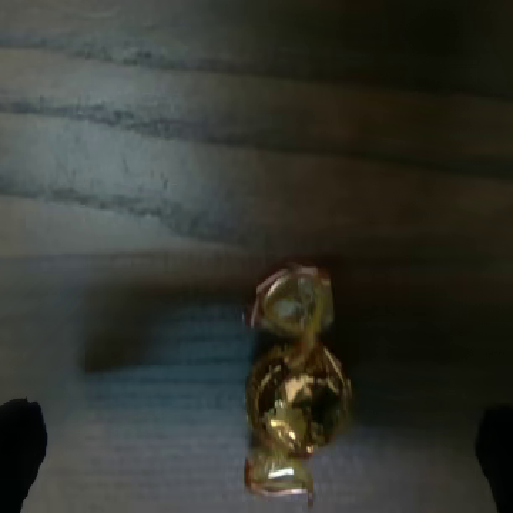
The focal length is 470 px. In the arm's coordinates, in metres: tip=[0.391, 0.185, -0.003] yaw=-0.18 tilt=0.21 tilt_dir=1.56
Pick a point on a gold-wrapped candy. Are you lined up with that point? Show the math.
Gold-wrapped candy: at (297, 385)
Where the gripper would land: (266, 404)
Error right in the image ~ 0.006 m
Error up in the image ~ 0.006 m
Image right, in the arm's axes = (cos(yaw), sin(yaw)) = (cos(-0.18), sin(-0.18)) = (0.984, -0.179)
Image up, in the arm's axes = (-sin(yaw), cos(yaw)) = (0.179, 0.984)
Move = error right * image right + error up * image up = 0.006 * (0.984, -0.179) + 0.006 * (0.179, 0.984) = (0.007, 0.005) m
New position = tip + move = (0.391, 0.185) + (0.007, 0.005) = (0.398, 0.190) m
Length of the move = sqrt(0.007**2 + 0.005**2) = 0.009 m
Lined up (within 0.02 m)? 0.009 < 0.02, so yes
